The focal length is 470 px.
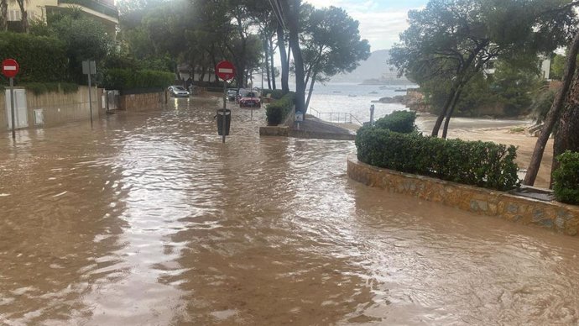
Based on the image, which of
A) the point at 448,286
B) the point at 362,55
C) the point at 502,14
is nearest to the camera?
the point at 448,286

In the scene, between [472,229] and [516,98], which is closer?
[472,229]

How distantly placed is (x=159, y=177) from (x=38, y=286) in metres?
5.03

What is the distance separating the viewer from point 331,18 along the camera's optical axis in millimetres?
46438

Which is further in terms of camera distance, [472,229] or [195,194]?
[195,194]

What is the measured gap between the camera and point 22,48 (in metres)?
18.5

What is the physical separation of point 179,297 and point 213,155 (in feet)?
27.7

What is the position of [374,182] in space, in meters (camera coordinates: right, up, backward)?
(1.60, -0.37, -8.91)

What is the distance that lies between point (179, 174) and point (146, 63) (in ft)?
98.8

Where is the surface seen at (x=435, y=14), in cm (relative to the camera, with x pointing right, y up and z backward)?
(654, 661, -2120)

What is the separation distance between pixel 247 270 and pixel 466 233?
314 centimetres

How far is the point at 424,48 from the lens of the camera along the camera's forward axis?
71.6ft

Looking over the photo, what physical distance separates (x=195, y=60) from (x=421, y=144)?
60507 millimetres

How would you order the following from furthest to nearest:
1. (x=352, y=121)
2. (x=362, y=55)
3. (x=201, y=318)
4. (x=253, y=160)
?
(x=352, y=121)
(x=362, y=55)
(x=253, y=160)
(x=201, y=318)

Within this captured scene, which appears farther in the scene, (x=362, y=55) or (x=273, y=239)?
(x=362, y=55)

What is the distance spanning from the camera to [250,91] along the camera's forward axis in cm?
3759

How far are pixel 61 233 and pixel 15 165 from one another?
555 cm

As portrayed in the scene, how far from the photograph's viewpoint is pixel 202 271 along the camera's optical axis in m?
4.81

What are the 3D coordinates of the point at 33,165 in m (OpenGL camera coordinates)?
(-5.63, -0.05, -10.46)

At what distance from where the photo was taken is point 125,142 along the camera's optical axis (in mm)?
14633

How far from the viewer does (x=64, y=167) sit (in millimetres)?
10258

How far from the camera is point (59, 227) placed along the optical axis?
6113 millimetres

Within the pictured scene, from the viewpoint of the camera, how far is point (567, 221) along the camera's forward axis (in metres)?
6.31
